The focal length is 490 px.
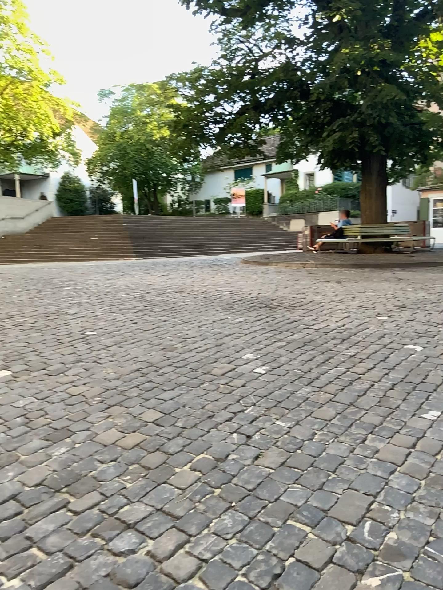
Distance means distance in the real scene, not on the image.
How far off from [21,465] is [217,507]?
3.58ft

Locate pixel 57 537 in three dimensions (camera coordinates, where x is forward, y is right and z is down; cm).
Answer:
(200, -66, 101)

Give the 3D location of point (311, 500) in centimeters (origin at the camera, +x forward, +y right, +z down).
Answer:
(217, 40, 94)

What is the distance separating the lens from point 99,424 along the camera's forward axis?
300cm

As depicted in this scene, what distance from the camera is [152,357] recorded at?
4.29 m

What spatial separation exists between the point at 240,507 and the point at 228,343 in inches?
101

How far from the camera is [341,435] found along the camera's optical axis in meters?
2.76

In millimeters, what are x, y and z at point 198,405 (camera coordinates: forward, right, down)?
(3238, -146, 772)

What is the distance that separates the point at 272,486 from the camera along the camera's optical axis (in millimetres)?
2289

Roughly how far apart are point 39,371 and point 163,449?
177 cm

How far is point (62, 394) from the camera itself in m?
3.48

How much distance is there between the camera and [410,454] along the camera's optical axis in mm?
2533

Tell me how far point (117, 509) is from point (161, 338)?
109 inches

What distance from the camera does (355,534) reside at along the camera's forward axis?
1.95 m

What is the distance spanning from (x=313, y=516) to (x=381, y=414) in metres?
1.14

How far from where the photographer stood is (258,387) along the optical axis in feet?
11.6

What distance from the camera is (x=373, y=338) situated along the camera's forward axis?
185 inches

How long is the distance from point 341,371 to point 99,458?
6.62 feet
